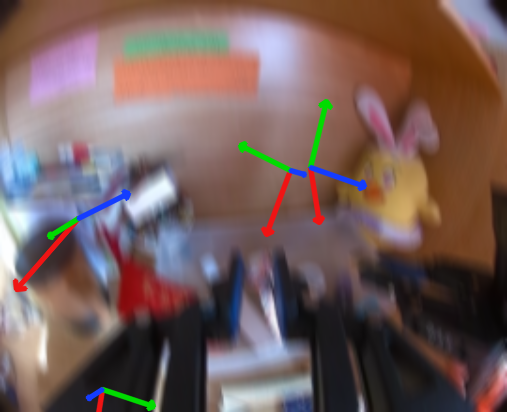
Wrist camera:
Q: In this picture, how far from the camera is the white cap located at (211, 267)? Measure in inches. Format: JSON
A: {"answer_in": 10}
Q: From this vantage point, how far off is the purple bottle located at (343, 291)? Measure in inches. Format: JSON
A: {"answer_in": 9}
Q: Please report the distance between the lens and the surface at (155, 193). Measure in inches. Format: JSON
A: {"answer_in": 10}
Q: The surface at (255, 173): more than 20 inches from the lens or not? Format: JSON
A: {"answer": false}
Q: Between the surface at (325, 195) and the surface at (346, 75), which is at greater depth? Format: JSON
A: {"answer": "surface at (325, 195)"}
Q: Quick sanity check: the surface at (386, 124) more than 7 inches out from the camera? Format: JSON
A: {"answer": true}
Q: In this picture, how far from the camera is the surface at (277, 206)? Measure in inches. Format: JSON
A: {"answer_in": 16}
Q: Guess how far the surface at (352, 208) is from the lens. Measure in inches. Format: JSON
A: {"answer_in": 12}
